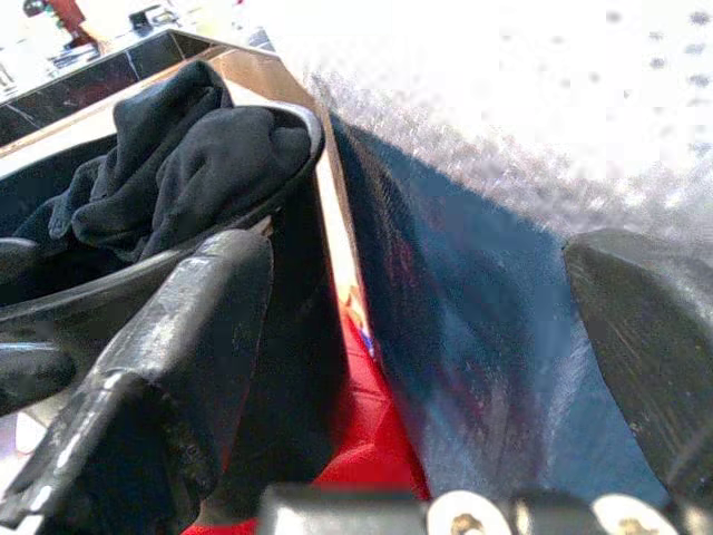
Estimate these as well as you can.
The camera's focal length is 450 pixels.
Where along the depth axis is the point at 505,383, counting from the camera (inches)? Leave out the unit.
9.1

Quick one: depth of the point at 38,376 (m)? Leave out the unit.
0.186

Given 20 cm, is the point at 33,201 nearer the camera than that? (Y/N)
N.

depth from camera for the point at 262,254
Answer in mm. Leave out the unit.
90

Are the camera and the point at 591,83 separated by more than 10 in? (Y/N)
N.

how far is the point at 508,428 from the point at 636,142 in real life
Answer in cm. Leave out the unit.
19.0

